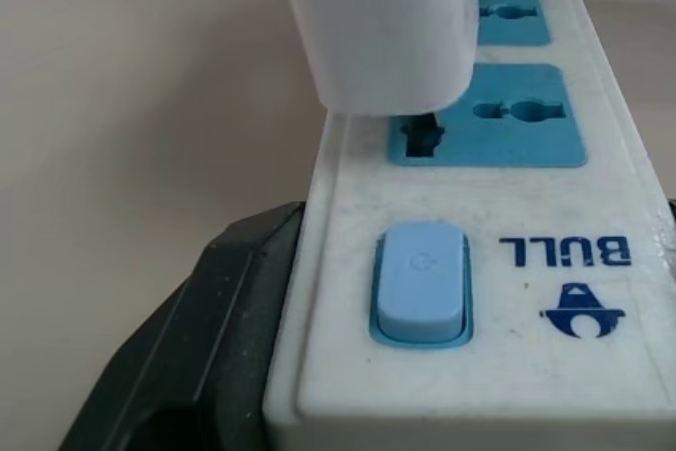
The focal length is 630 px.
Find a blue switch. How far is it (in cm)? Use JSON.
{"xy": [424, 275], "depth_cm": 8.2}
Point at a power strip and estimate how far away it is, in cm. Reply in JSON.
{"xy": [590, 387], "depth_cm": 7.3}
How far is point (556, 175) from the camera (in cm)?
10.2
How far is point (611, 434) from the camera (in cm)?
7.2
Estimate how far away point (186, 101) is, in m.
0.18
